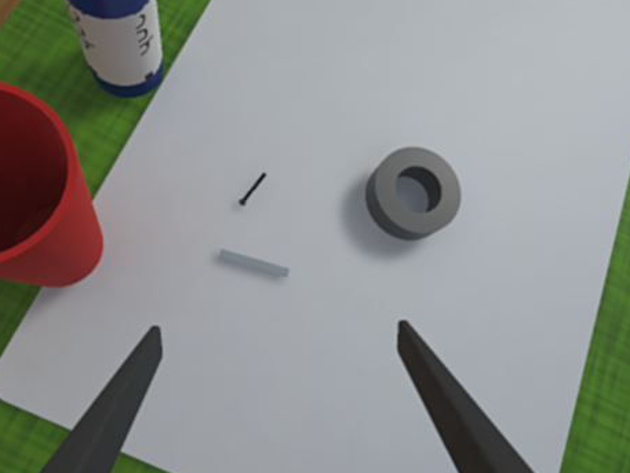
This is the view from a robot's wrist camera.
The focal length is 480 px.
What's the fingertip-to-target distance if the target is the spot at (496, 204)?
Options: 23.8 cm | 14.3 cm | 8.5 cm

23.8 cm

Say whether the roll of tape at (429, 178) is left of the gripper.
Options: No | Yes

No

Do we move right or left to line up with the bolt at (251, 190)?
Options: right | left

left

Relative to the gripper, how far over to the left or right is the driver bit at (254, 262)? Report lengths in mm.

14 mm to the left.

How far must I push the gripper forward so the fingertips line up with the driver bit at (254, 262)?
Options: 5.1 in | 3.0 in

5.1 in

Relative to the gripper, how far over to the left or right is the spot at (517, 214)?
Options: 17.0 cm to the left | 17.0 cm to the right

17.0 cm to the right

